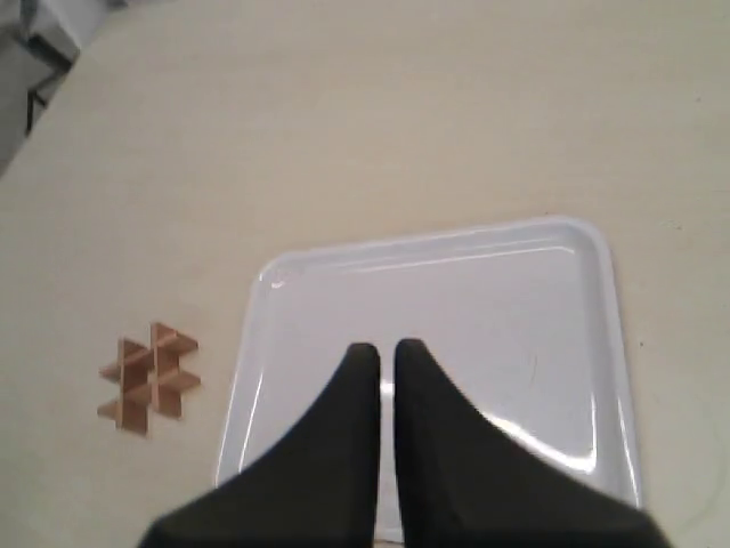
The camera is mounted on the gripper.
At what distance from the camera does point (619, 192) appear, in mm?
About 371 mm
Depth of point (721, 71) from the viewer, in mm?
About 384 mm
Which one is less deep in the scene, point (489, 428) or point (102, 114)?
Point (489, 428)
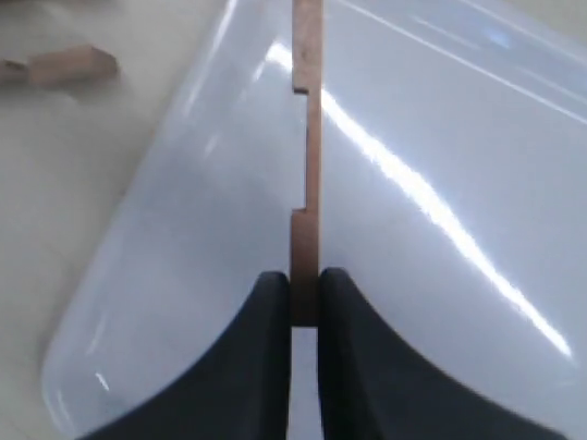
At what distance from the camera does point (156, 338) appear, in mm?
About 189 mm
Depth of point (33, 251) from the viewer, in mm?
About 184 mm
Which one is less deep in the scene, point (235, 34) or point (579, 411)?
Point (235, 34)
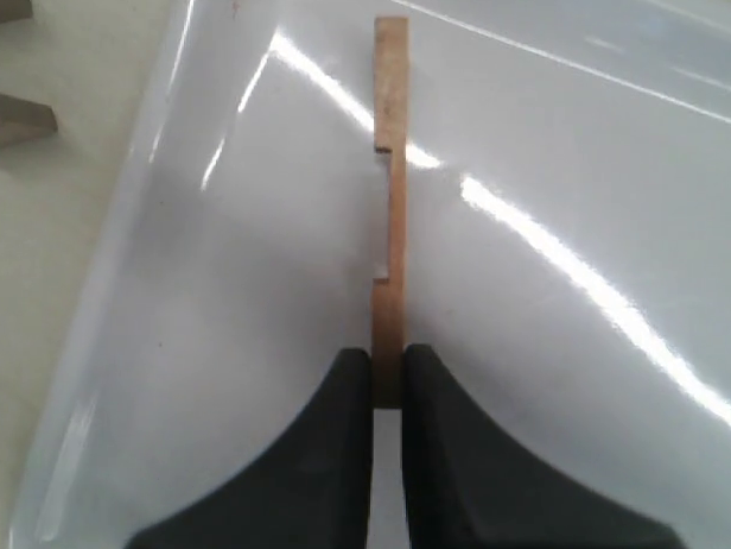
At what distance from the camera does point (440, 527) appear, in mm?
About 64 mm
Depth of point (622, 441) from the viewer, in mm?
About 146 mm
Which one is less deep in the scene, point (631, 63) or point (285, 466)?
Point (285, 466)
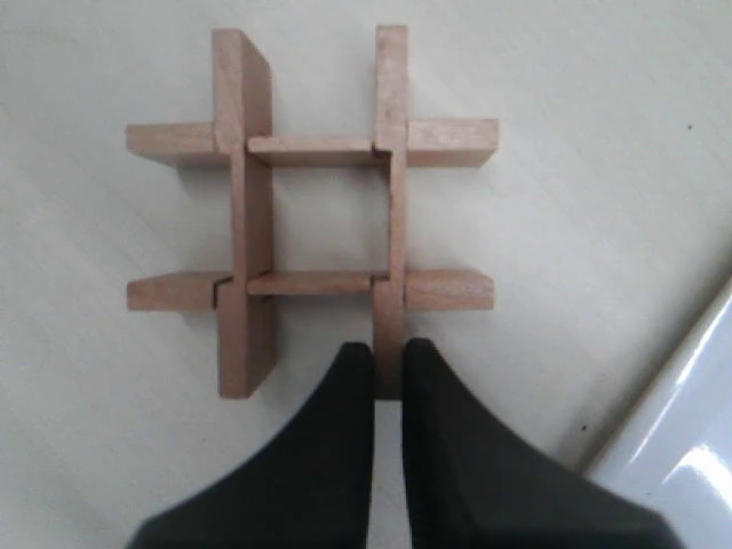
At what distance from the camera does point (58, 485) appear, in mm?
About 144 mm
Depth of point (685, 72) from the viewer, in mm?
About 133 mm
Which one is less deep in the scene, point (281, 438) or point (102, 204)?
Point (281, 438)
